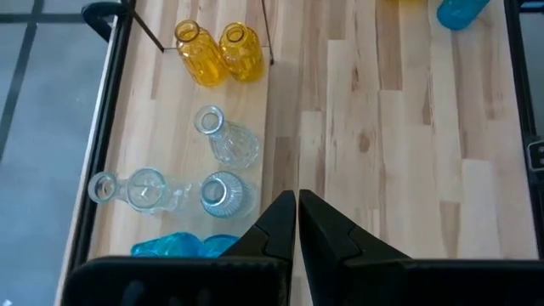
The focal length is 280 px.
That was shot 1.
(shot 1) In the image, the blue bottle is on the right.
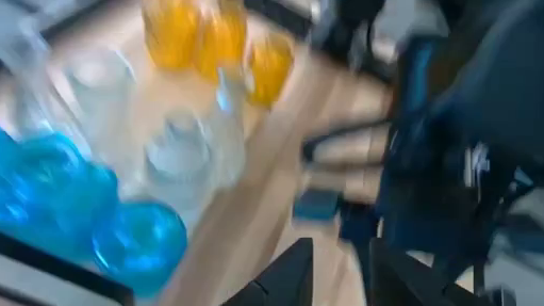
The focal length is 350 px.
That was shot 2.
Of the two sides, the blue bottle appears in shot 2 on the left.
